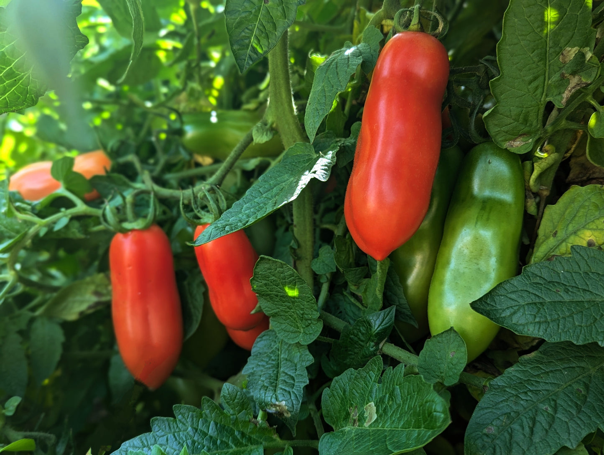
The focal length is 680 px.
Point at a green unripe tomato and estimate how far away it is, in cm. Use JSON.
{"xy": [478, 244], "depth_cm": 36.2}
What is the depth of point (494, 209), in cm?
36.4
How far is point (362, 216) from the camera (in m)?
0.345
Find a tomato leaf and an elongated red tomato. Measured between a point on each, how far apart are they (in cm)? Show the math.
Tomato leaf: pixel (273, 189), depth ≈ 35.9 cm
Elongated red tomato: pixel (397, 144), depth ≈ 34.3 cm
Difference across the image ≈ 6.7 cm
Depth difference = 35.9 − 34.3 = 1.6 cm
Total distance = √(difference across the image² + depth difference²) = √(6.7² + 1.6²) = 6.9 cm
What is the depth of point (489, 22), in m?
0.504
